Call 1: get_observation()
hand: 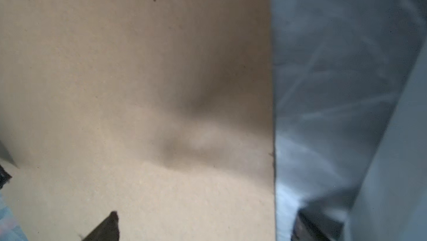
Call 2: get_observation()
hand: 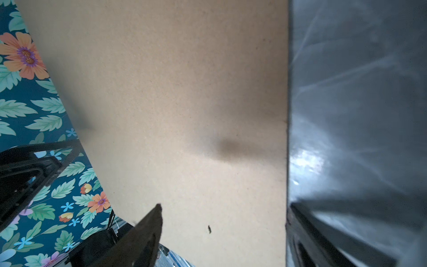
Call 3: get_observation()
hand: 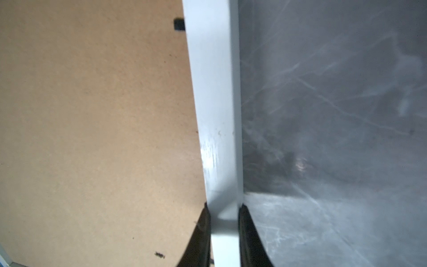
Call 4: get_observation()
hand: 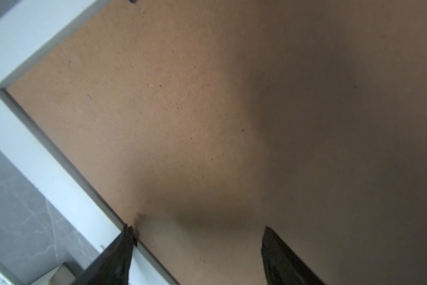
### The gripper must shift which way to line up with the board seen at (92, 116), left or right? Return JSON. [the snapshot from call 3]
{"answer": "left"}

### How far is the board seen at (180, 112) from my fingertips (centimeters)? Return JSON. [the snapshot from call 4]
{"answer_cm": 7}

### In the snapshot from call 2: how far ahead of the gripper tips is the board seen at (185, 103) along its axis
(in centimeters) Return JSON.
{"answer_cm": 4}

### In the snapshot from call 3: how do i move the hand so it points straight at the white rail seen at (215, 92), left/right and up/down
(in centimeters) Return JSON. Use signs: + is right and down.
{"right_cm": 0, "down_cm": -7}

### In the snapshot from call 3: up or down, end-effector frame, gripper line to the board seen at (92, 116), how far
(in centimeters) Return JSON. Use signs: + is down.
{"down_cm": -5}

